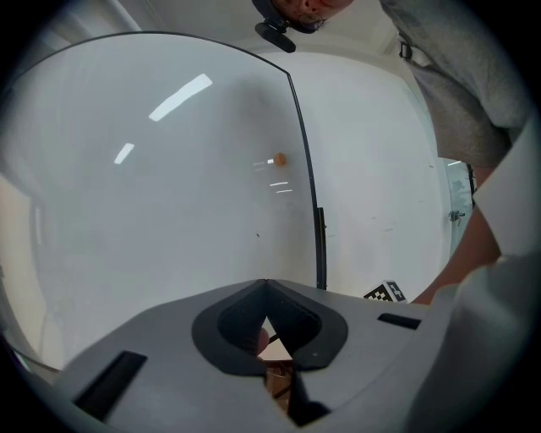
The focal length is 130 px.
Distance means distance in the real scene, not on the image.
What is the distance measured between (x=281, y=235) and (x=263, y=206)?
79mm

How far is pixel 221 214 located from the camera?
20.8 cm

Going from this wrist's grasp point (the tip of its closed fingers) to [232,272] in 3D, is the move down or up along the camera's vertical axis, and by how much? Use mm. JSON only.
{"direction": "down", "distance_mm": 46}

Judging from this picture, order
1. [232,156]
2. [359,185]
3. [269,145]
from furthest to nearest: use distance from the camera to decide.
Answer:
[359,185] > [269,145] > [232,156]

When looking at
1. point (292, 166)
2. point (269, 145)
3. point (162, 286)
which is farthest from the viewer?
point (292, 166)

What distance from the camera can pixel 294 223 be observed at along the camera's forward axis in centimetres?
30.9

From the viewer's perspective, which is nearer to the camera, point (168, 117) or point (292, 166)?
point (168, 117)

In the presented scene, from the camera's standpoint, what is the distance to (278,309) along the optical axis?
0.083m

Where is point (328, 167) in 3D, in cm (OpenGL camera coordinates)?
(20.6, 18.1, -41.6)

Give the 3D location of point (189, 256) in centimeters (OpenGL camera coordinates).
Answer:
(-12.6, -6.1, -17.6)

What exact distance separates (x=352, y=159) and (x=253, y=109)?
0.377m

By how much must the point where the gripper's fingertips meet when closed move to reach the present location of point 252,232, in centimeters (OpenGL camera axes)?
(-4.3, 2.4, -13.2)

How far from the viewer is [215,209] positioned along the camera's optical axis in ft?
0.663

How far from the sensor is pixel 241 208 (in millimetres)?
230

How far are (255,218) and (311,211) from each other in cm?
18.0

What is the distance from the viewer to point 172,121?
155 millimetres

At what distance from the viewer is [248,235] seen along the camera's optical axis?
9.32 inches

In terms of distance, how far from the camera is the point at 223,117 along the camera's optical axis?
8.20 inches

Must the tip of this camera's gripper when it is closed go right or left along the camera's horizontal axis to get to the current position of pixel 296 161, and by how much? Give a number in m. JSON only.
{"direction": "right", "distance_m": 0.061}

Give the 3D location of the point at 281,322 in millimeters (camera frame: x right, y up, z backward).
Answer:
(8, -79, -80)

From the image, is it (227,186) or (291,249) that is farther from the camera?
(291,249)

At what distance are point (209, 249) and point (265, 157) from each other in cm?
21.5

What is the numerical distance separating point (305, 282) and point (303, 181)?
0.925ft

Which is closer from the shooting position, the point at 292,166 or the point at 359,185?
the point at 292,166

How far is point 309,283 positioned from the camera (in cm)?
34.4

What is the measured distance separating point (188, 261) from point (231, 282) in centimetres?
8.4

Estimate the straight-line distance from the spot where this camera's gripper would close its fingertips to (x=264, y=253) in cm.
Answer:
14.8
